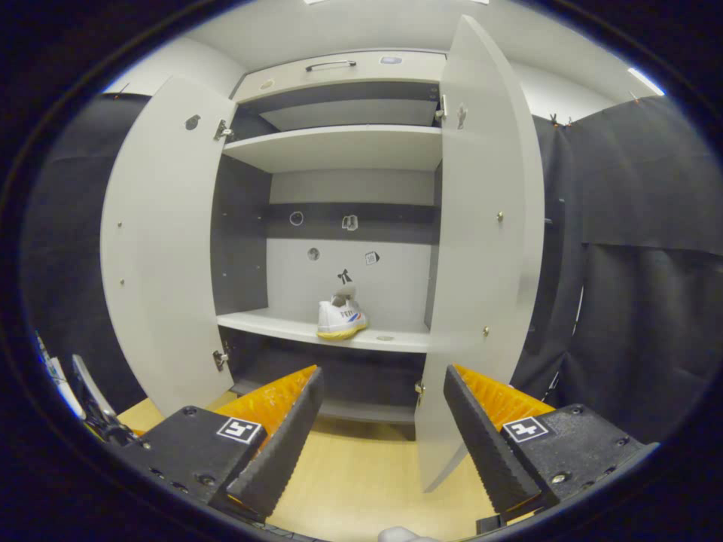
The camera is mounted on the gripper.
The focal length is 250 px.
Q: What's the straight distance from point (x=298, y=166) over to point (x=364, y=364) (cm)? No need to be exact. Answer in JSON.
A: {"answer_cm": 68}
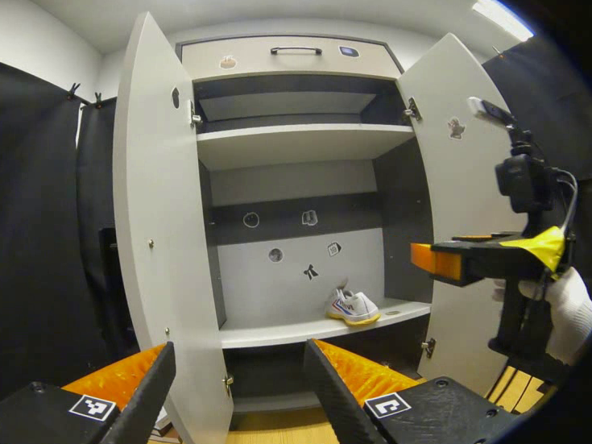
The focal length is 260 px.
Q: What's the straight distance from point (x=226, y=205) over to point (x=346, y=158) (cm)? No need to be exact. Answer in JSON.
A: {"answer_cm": 38}
